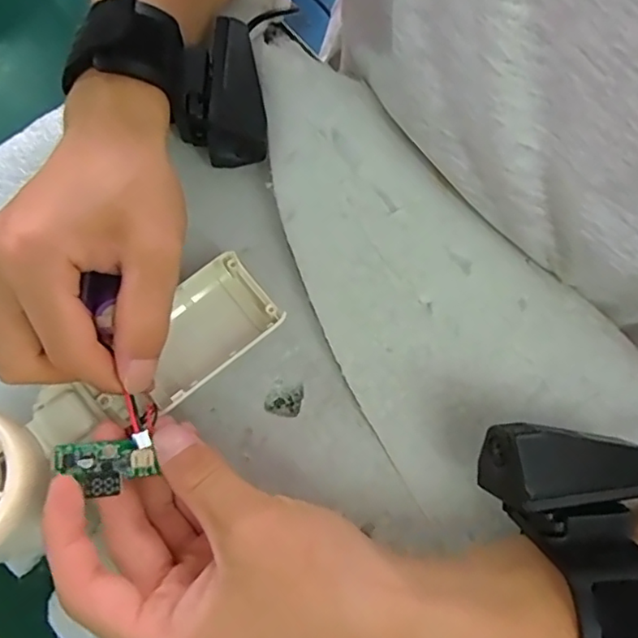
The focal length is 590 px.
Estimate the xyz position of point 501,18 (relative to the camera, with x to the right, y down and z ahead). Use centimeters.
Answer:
(6.6, -10.9, 21.2)

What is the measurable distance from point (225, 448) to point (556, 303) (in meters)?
0.173

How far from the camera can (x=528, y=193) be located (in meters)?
0.260

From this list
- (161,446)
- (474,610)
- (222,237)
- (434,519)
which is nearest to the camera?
(474,610)

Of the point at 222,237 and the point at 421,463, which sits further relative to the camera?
the point at 222,237

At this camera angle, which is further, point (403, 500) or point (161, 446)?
point (403, 500)

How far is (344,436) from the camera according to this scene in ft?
0.892

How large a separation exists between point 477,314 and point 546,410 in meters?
0.054

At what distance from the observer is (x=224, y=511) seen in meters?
0.196

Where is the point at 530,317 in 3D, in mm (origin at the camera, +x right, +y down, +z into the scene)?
(100, -1, 277)

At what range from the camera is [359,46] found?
12.44 inches

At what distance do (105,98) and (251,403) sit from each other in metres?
0.147

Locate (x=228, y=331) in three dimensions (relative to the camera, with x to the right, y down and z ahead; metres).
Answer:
(-0.041, 0.006, 0.266)

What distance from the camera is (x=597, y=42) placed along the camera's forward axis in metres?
0.193

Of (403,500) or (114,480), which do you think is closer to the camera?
(114,480)

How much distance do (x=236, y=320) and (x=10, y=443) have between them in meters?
0.102

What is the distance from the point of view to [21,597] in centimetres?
25.4

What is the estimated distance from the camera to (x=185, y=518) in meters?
0.235

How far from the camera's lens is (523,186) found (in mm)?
258

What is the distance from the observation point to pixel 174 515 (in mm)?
234

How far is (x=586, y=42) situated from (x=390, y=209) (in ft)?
0.362

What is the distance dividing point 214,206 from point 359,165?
0.076 meters

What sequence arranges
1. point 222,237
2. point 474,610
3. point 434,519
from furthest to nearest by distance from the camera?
point 222,237
point 434,519
point 474,610
